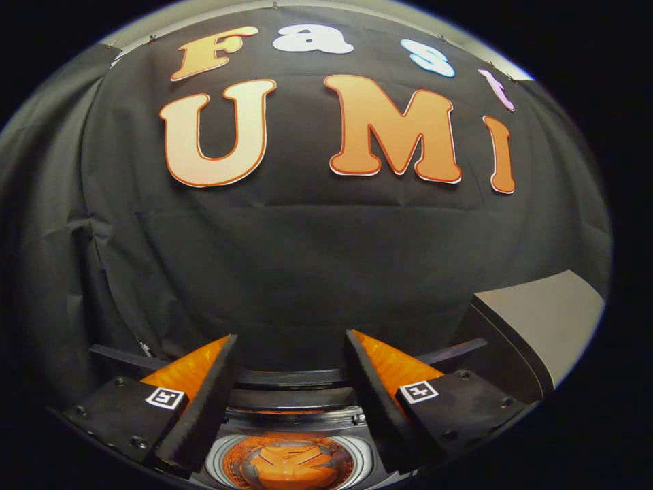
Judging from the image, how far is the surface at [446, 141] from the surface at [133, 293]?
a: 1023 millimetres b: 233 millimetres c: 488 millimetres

a: 1023 millimetres

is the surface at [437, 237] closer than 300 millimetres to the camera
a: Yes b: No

b: No

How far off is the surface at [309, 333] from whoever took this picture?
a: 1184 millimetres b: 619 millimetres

b: 619 millimetres

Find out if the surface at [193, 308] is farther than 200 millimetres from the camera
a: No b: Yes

b: Yes

